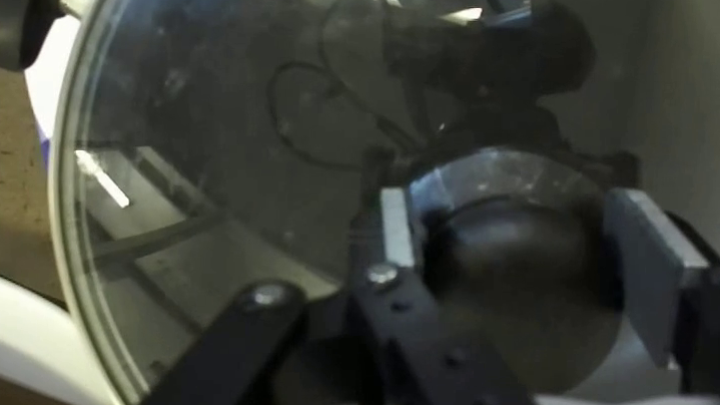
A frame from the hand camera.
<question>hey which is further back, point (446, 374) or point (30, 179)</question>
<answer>point (30, 179)</answer>
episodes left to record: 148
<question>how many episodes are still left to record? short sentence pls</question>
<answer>There are 148 episodes left to record.</answer>
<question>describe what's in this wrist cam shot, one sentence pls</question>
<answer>A dark two-jaw gripper is around a round black knob on what looks like a glass lid with a metal rim, and the glass shows reflections of the equipment above it.</answer>
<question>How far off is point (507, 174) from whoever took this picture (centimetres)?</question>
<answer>16.9</answer>
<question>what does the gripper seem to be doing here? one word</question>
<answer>Grasping</answer>
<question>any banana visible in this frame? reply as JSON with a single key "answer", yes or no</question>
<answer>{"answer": "no"}</answer>
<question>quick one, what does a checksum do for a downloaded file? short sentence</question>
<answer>It lets you check that the file wasn't corrupted or changed during the download.</answer>
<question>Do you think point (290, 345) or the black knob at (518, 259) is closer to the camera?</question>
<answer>point (290, 345)</answer>
